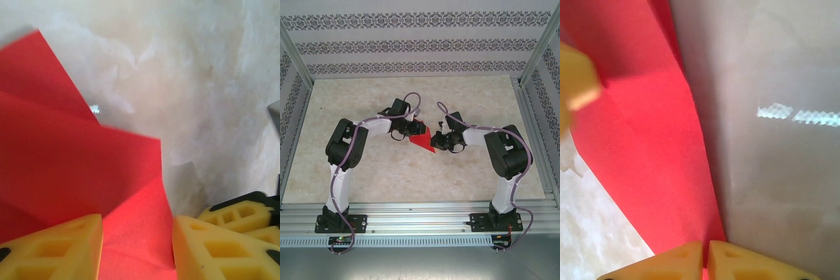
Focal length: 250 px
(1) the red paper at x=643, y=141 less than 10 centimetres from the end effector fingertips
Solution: Yes
